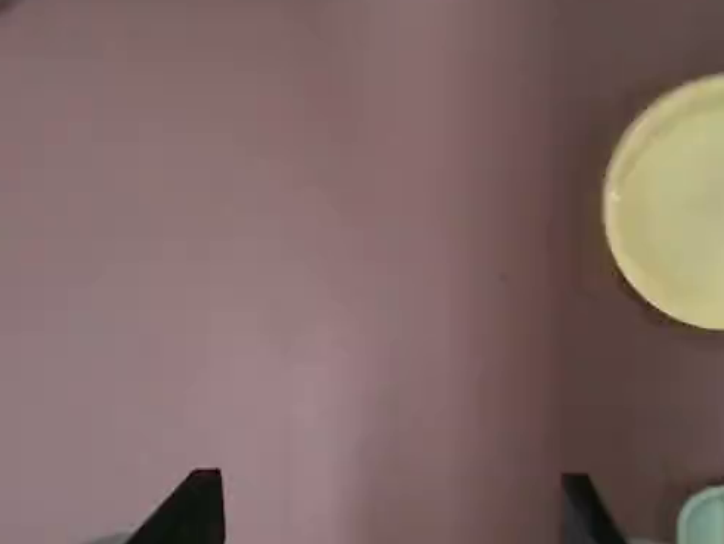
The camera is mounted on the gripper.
Query: lateral delta fingertips to the smooth matt mint-green plastic tray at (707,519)
A) right 23.0 cm
B) left 23.0 cm
Result: A)
Query: find the forward offset of the smooth matt mint-green plastic tray from the fingertips along the tool axis
A) 28.7 cm
B) 8.4 cm
C) 4.6 cm
D) 15.6 cm
Result: A)
Query: End effector frame, image vertical: up or down toward the smooth matt mint-green plastic tray?
A) down
B) up
Result: A)
